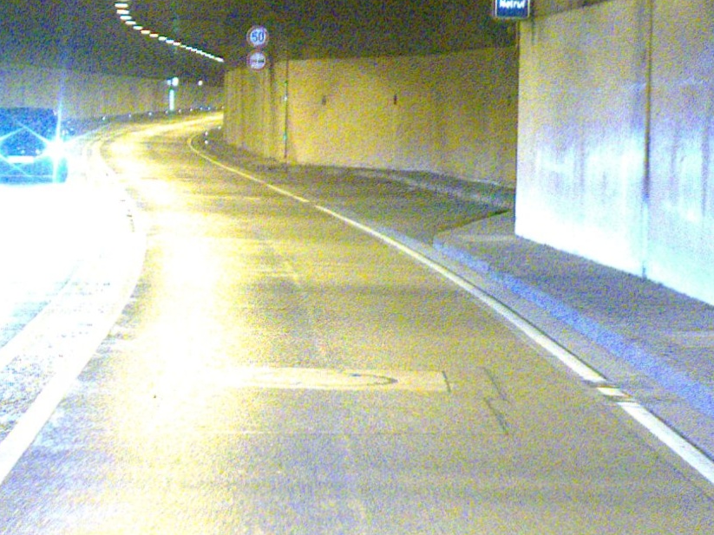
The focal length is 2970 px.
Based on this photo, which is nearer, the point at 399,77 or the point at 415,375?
the point at 415,375

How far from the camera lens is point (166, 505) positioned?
11.7 m

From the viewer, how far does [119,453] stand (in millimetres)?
13181

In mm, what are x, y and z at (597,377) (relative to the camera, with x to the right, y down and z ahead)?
(1418, 647, 17571)

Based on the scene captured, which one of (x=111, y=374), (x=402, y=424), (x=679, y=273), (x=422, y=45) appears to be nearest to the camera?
(x=402, y=424)

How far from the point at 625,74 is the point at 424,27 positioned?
3838 centimetres

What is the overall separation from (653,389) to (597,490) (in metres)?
4.58

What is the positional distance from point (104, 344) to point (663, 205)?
9488 mm

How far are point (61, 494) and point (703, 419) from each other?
4567 millimetres

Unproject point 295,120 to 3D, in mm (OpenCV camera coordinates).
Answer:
(-1647, -3917, 79904)

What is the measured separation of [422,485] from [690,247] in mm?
13689

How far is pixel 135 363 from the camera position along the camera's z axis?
17847 millimetres

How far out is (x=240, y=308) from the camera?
2288 centimetres

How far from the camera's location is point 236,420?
14695 mm

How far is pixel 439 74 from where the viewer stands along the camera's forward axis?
67.0 meters

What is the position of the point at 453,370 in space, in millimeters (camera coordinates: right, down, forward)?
(573, 611, 17760)

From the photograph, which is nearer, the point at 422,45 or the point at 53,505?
the point at 53,505

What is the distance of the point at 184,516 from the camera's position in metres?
11.4

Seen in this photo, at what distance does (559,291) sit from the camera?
84.5 feet

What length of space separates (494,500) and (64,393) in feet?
14.9

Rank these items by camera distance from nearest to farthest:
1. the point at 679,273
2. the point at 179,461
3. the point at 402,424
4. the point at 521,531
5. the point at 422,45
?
the point at 521,531 < the point at 179,461 < the point at 402,424 < the point at 679,273 < the point at 422,45

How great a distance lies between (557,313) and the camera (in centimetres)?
2314

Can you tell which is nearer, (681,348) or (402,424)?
(402,424)
